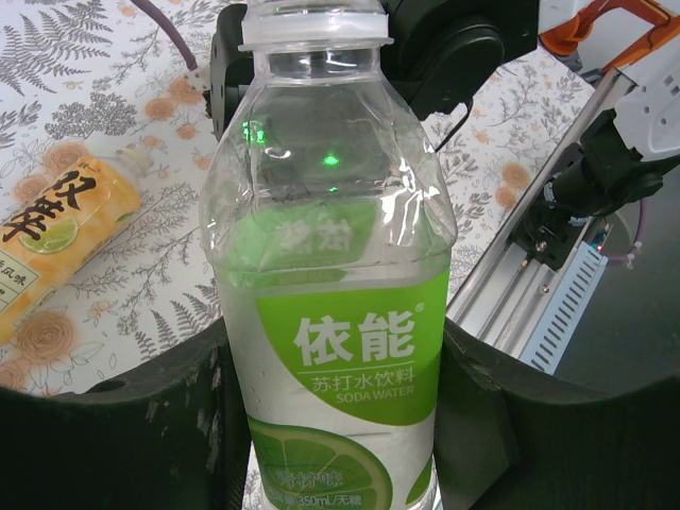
Q1. From where this photo was taken, how far away is the surface at column 526, row 97?
1: 97 cm
2: 263 cm
3: 59 cm
4: 160 cm
A1. 3

Q2. At what distance from the camera does the surface at column 503, row 226 appear?
1: 50 cm
2: 79 cm
A2. 1

Q3. Guess how far the surface at column 478, row 273 is from the lens.
1: 28 cm
2: 46 cm
A3. 2

Q4. What's the 3D distance the surface at column 503, row 226 to the surface at column 37, row 349?
1: 96 cm
2: 48 cm
A4. 2

Q5. Is the surface at column 185, row 380 out past 14 cm from the camera?
1: Yes
2: No
A5. 2

